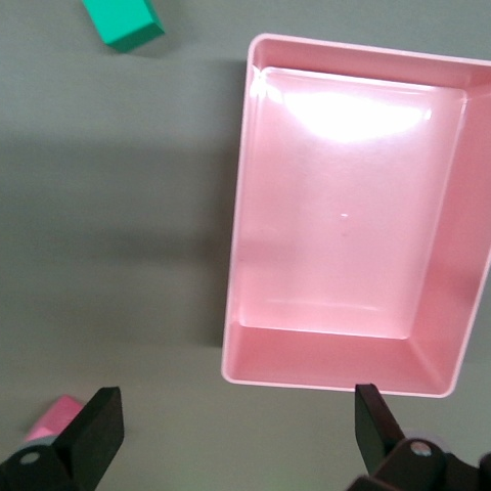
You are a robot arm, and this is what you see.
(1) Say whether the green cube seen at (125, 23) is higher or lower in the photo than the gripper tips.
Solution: Higher.
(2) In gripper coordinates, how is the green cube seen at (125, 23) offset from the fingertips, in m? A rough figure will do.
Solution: Left: 0.11 metres, up: 0.23 metres and forward: 0.21 metres.
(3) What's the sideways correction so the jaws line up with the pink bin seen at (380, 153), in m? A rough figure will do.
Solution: Right: 0.14 metres.
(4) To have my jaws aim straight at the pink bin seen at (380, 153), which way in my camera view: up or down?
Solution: Up.
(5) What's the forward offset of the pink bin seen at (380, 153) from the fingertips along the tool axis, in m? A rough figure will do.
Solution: 0.28 metres.
